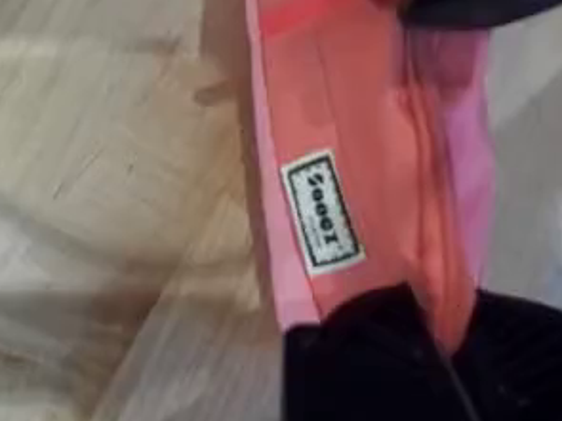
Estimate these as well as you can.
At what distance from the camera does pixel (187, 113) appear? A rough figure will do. about 26 centimeters
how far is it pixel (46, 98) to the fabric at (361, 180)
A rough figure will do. about 12 centimeters
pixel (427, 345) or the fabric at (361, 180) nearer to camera pixel (427, 345)
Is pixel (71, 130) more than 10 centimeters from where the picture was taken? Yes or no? yes
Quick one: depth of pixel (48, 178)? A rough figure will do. about 23 centimeters
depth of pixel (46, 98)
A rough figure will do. about 24 centimeters
